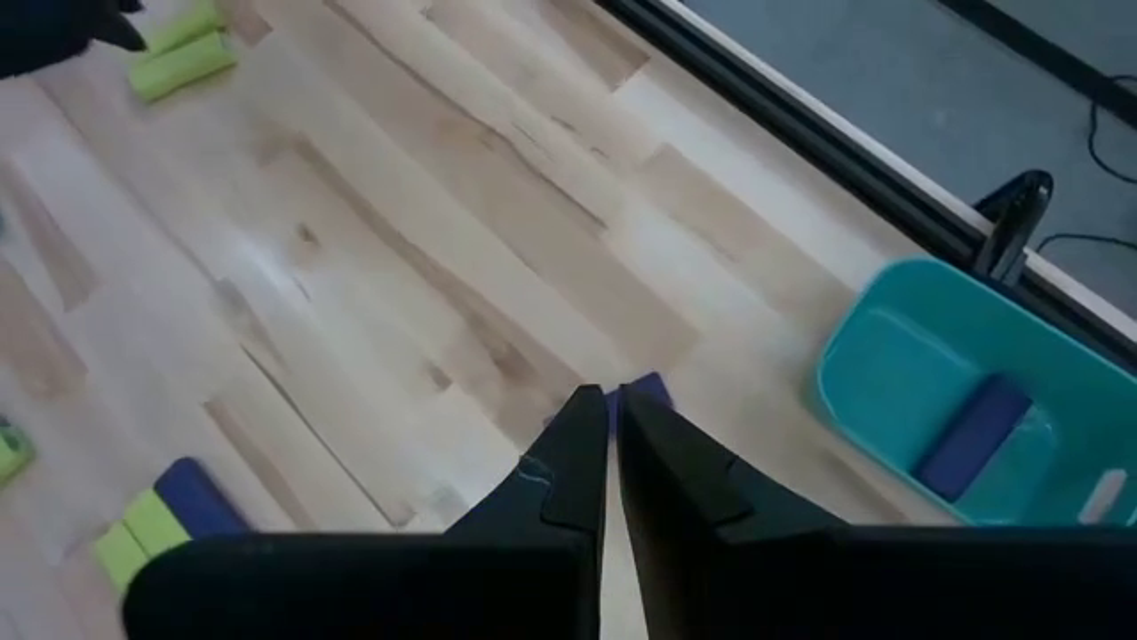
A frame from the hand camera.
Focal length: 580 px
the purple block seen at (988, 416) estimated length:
0.078 meters
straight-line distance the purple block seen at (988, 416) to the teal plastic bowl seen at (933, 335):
0.054 meters
